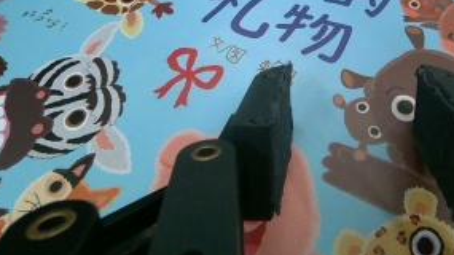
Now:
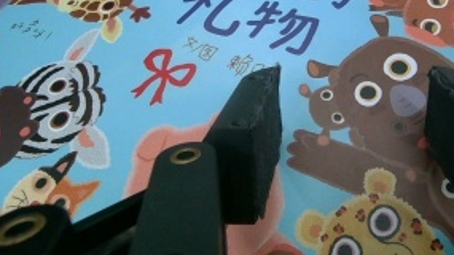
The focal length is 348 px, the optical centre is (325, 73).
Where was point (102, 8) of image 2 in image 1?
[121, 1]
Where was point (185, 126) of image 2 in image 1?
[212, 132]
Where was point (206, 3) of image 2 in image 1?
[232, 3]
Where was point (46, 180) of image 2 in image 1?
[62, 184]
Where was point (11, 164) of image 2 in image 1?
[23, 164]
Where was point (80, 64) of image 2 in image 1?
[98, 59]
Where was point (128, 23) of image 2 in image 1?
[149, 18]
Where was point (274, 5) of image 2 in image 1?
[305, 9]
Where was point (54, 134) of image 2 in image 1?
[70, 133]
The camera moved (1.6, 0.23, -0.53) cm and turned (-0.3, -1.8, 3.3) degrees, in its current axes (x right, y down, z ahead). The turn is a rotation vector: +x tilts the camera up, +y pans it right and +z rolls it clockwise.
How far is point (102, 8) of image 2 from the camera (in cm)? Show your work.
Same point in image 1: (121, 1)
Lens distortion: small
With the camera's turn undone = (121, 1) rotated by (0.3, 1.8, -3.3) degrees = (131, 12)
Parallax in x = 131 - 102 = 29 px
Pixels from centre = 131 - 325 = -194 px
Depth = (focal length * move right - pixels from centre * move ahead) / parallax = (348 * 1.6 - (-194) * (-0.53)) / 29 = (556.8 - 102.82) / 29 = 453.98 / 29 = 15.7 cm
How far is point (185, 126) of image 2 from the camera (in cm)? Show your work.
Same point in image 1: (212, 132)
Lens distortion: small
With the camera's turn undone = (212, 132) rotated by (0.3, 1.8, -3.3) degrees = (228, 136)
Parallax in x = 228 - 185 = 43 px
Pixels from centre = 228 - 325 = -97 px
Depth = (focal length * move right - pixels from centre * move ahead) / parallax = (348 * 1.6 - (-97) * (-0.53)) / 43 = (556.8 - 51.41) / 43 = 505.39 / 43 = 11.8 cm
